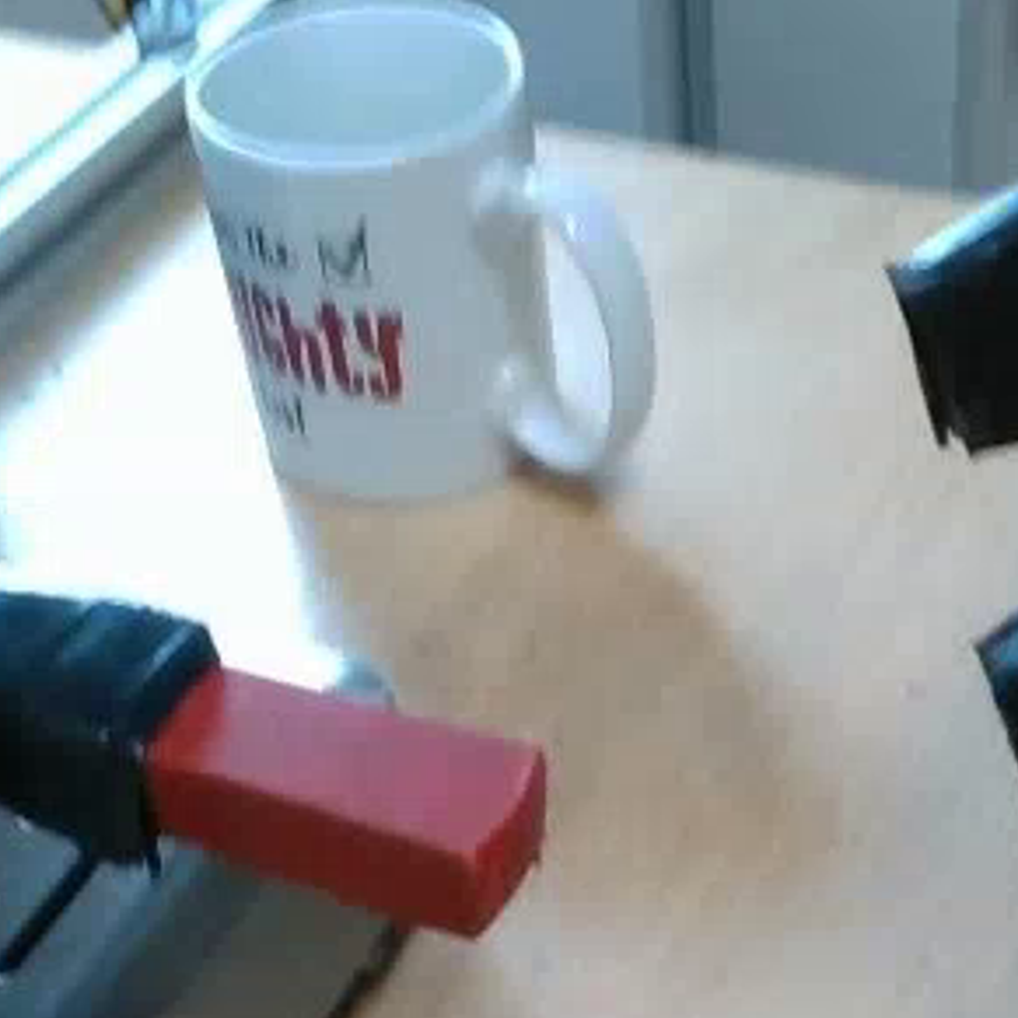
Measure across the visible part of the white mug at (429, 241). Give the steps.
Physical size: about 9.5 cm
Edge pixels: (232, 291), (599, 199)
Apparent size = sqrt((599 - 232)^2 + (291 - 199)^2) = 378 px
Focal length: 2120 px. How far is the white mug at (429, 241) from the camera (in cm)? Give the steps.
Depth = focal length * physical size / apparent size = 2120 * 9.5 / 378 = 53.3 cm
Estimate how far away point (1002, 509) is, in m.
0.54
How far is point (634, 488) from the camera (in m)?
0.55
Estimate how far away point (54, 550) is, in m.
0.54
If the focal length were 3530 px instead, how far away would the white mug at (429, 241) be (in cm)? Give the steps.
Depth = focal length * physical size / apparent size = 3530 * 9.5 / 378 = 88.7 cm
